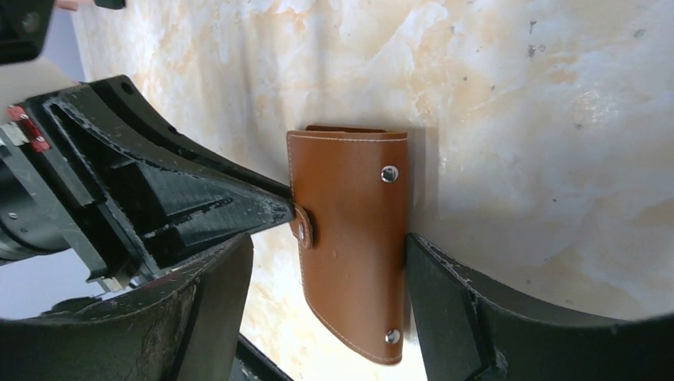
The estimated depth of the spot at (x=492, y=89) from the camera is 0.115 m.
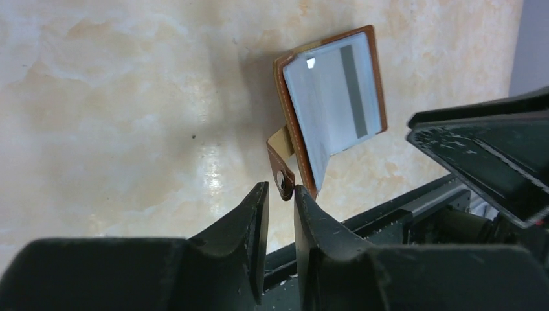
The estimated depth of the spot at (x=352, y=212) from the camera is 0.312 m.
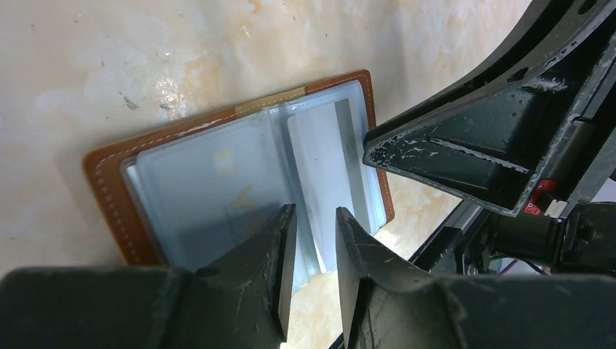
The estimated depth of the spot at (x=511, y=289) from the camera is 0.032 m.
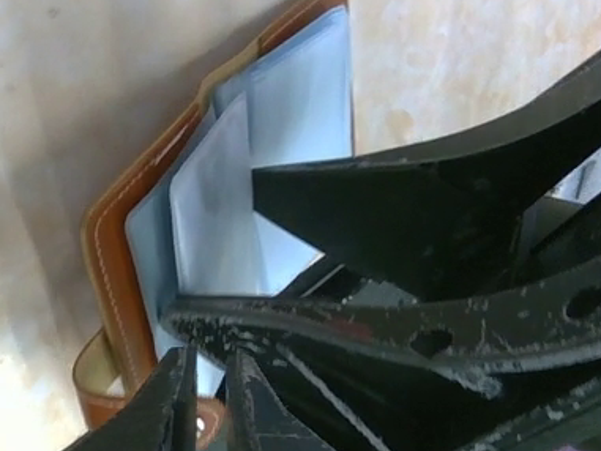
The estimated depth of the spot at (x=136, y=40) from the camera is 0.196 m.
